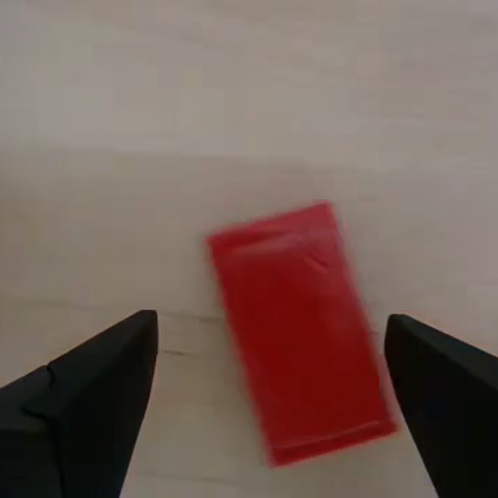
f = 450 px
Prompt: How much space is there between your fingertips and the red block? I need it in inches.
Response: The fingertips are 0.7 in from the red block.

